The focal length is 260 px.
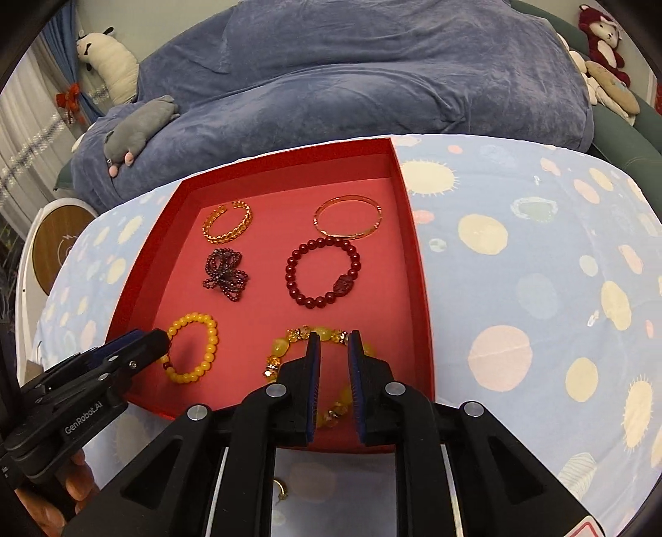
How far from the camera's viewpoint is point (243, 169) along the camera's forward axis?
246mm

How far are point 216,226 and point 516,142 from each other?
0.42 m

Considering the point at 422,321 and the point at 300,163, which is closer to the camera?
the point at 422,321

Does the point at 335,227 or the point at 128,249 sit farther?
the point at 128,249

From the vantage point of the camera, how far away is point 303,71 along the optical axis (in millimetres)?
762

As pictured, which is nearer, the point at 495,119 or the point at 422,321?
the point at 422,321

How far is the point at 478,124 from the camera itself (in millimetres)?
571

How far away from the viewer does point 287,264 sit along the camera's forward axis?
21.3cm

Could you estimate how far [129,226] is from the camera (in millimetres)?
336

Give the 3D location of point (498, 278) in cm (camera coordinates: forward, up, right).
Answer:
(16.7, -0.1, 12.7)

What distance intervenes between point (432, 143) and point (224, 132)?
0.67 metres

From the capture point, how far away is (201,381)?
168 millimetres

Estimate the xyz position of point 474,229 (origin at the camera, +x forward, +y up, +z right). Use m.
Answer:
(0.196, 0.043, 0.123)

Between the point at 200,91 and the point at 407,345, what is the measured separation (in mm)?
1435

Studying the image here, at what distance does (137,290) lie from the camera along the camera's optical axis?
190 mm

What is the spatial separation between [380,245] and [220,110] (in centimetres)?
92.8

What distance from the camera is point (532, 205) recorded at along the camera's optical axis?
0.20 meters
